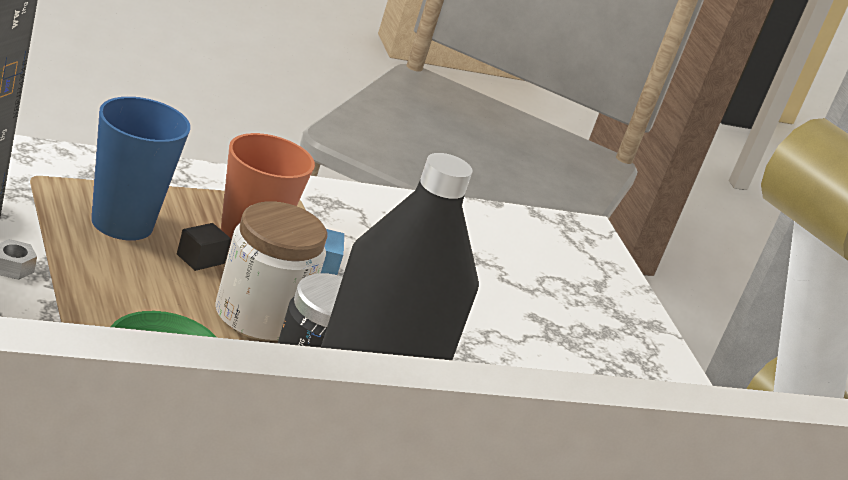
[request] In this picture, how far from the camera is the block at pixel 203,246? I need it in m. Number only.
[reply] 1.31
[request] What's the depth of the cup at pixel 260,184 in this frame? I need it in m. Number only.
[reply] 1.32
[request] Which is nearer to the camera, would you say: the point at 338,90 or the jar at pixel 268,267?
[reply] jar at pixel 268,267
